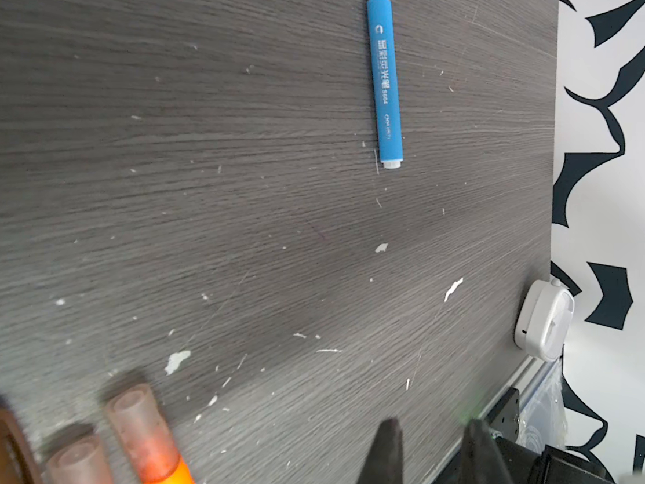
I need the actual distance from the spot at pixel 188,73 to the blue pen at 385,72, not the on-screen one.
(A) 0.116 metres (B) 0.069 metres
(A)
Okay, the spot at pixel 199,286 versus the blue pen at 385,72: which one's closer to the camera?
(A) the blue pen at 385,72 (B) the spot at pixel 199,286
(B)
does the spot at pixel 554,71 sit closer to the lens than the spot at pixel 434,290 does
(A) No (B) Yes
(A)
